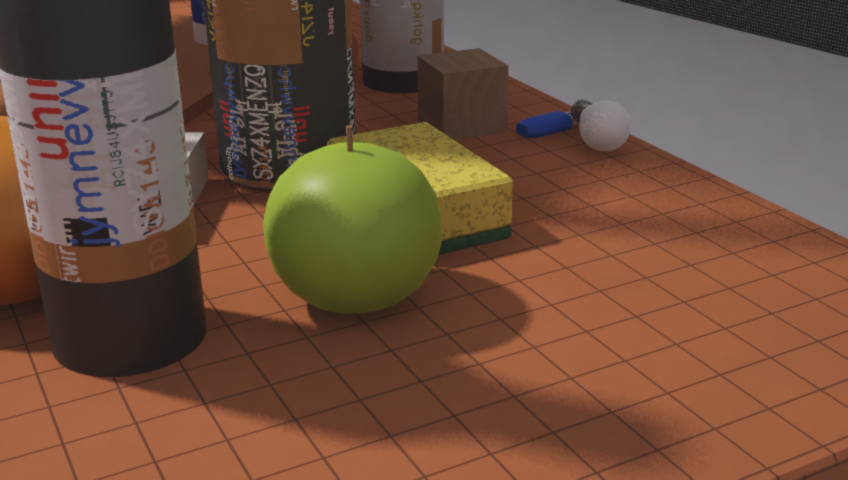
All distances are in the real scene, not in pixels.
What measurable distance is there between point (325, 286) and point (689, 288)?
159 mm

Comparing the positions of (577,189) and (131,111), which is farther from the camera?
(577,189)

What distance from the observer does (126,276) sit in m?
0.383

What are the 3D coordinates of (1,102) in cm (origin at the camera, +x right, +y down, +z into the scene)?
(-26.4, -8.6, 66.6)

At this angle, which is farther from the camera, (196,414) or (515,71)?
(515,71)

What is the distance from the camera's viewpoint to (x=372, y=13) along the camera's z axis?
2.256ft

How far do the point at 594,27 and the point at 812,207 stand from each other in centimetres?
166.7

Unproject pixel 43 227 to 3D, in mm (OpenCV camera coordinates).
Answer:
(-135, -4, 378)

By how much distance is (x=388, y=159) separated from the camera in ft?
1.378

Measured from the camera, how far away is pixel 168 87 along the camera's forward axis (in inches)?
14.69

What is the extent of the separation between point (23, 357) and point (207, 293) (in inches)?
3.14

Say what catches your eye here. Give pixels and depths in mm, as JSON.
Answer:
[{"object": "cube", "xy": [463, 93], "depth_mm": 613}]

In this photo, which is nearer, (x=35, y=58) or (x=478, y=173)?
(x=35, y=58)

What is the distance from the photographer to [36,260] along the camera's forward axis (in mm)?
393

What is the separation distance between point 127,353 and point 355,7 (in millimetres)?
581

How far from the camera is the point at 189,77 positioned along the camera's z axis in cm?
70.9

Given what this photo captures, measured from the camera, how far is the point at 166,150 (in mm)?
378

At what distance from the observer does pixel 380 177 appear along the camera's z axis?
410 millimetres
